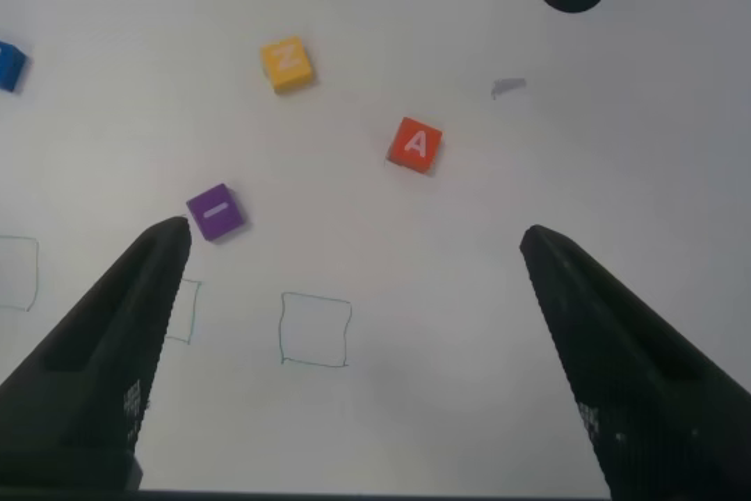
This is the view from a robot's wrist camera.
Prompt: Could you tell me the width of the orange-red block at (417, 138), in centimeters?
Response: It measures about 3.1 cm.

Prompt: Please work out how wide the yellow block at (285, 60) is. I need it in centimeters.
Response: Around 3.0 cm across.

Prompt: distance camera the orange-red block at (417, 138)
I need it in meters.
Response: Estimated at 0.321 m.

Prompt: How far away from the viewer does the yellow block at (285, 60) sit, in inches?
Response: The depth is 12.6 in.

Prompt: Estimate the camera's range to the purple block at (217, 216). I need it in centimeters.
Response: It's roughly 31.0 cm from the lens.

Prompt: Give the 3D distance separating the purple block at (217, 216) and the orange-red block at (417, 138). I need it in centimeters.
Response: About 15.1 cm apart.

